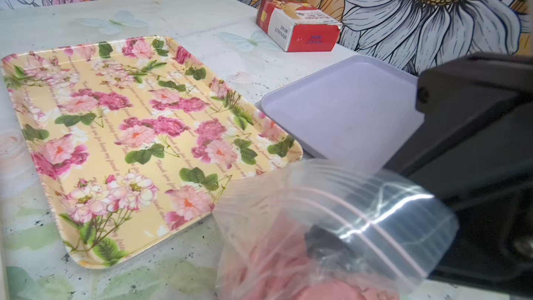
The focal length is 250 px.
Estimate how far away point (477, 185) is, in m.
0.07
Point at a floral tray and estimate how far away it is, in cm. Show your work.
Position in the image: (142, 135)
Edge pixels: (36, 169), (238, 94)
Span in the image = √((238 - 36)² + (169 - 94)²) = 215 px
Physical span ≈ 21.5 cm
Depth = focal length × physical span / span in the image = 250 × 21.5 / 215 = 25.0 cm
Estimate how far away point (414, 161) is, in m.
0.09
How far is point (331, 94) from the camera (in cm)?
35.9
